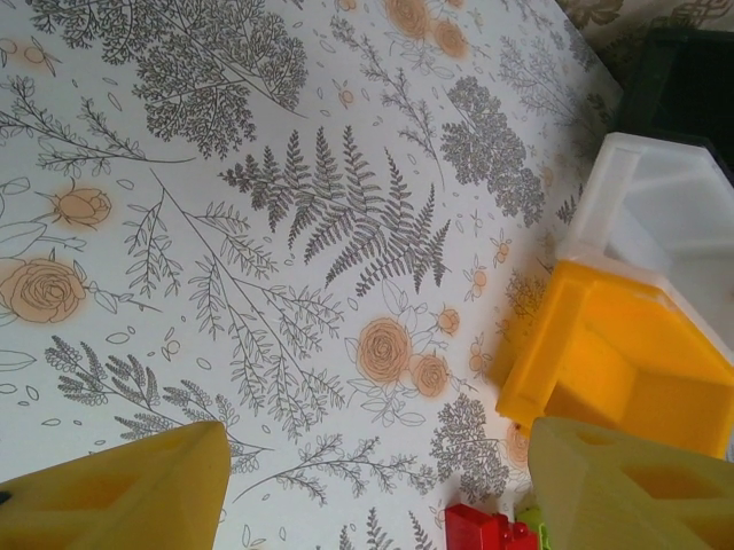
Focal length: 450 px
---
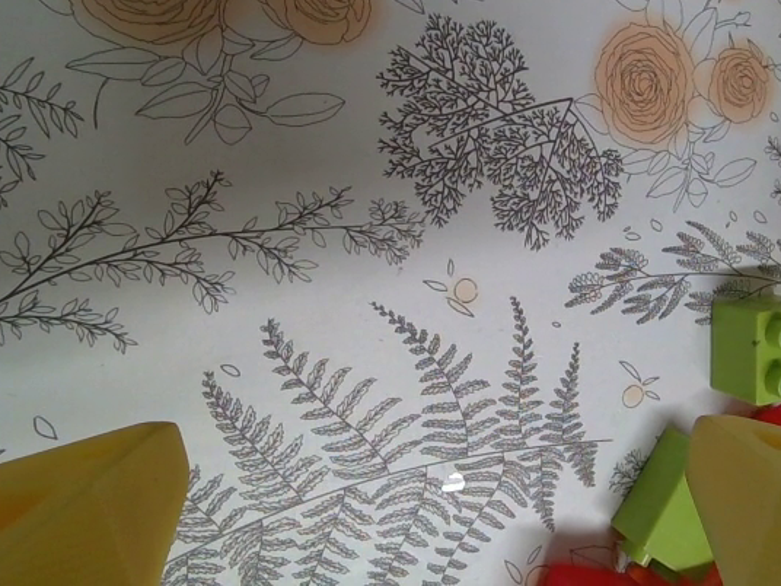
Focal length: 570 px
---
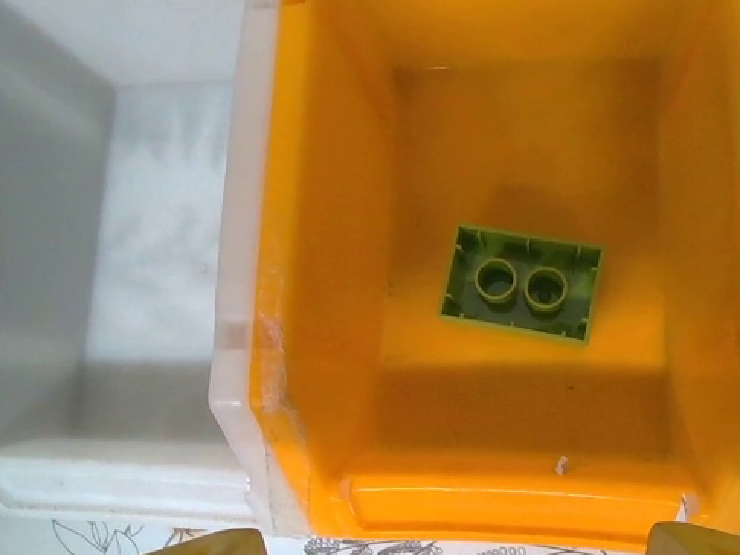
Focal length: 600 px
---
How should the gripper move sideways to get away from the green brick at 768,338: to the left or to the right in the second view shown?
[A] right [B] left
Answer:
[B] left
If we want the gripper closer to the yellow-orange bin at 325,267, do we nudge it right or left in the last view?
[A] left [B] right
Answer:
[A] left
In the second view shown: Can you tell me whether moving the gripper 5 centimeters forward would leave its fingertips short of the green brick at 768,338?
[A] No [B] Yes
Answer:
[B] Yes
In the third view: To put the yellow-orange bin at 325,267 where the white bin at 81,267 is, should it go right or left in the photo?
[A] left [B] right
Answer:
[A] left
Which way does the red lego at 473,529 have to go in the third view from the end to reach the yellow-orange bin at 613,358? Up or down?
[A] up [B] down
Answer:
[A] up
